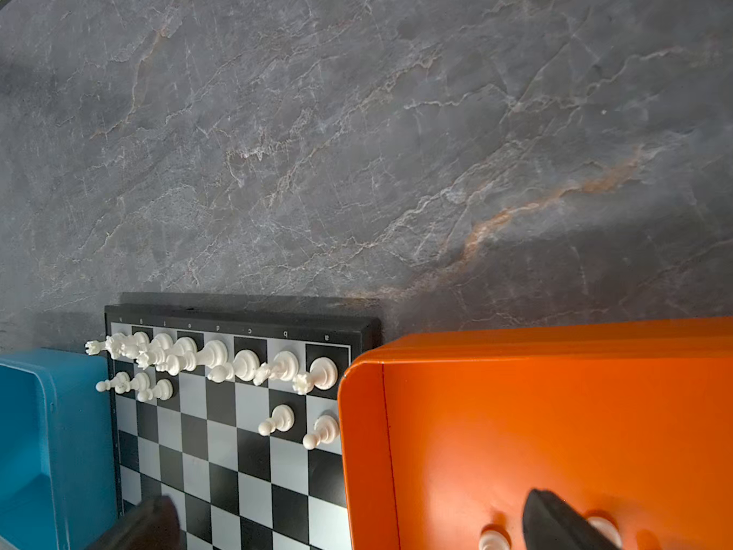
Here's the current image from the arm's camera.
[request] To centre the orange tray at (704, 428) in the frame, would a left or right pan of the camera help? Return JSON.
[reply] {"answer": "right"}
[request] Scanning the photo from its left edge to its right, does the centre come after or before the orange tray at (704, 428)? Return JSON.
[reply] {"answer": "before"}
